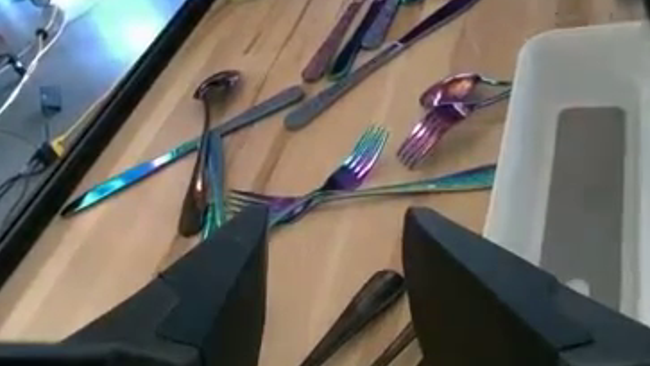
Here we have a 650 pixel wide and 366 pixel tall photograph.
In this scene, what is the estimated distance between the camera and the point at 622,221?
1.022 feet

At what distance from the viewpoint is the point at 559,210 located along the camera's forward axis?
32.8cm

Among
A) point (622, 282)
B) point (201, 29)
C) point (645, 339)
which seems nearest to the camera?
point (645, 339)

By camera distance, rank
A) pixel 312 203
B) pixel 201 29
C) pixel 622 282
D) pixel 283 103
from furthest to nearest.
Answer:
pixel 201 29 > pixel 283 103 > pixel 312 203 > pixel 622 282

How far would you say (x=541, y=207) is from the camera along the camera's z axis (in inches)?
13.00

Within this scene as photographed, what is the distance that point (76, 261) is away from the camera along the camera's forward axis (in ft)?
1.46

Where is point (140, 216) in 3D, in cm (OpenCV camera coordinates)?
(-14.9, 2.6, 45.7)

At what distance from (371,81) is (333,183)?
0.377 feet

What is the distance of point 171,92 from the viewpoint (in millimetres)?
573

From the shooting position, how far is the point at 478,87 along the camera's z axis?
1.383 ft

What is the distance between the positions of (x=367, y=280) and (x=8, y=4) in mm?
3738

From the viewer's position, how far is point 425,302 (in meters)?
0.10

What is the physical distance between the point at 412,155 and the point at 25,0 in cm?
362.8

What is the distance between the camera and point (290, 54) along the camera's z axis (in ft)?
1.76

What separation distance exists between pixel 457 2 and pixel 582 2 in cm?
9.8

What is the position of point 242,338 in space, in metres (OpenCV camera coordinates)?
(-0.012, 0.022, 0.084)

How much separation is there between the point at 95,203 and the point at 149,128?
0.09 metres

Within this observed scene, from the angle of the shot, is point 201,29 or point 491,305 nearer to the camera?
point 491,305

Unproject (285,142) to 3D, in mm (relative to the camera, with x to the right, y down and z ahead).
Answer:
(-32, -32, 458)

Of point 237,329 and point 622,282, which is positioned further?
point 622,282

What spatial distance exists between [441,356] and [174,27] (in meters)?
0.61

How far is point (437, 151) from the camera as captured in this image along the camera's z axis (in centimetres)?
39.5

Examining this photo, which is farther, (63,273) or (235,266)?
(63,273)
